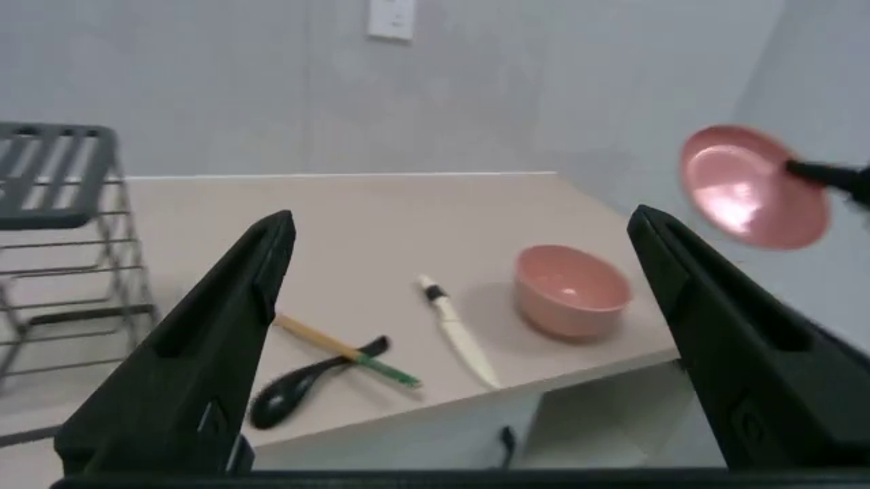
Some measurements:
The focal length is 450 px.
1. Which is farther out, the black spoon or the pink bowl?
The pink bowl.
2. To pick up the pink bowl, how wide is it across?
12.6 centimetres.
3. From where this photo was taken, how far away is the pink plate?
51.4 centimetres.
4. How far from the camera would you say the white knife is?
52.5 centimetres.
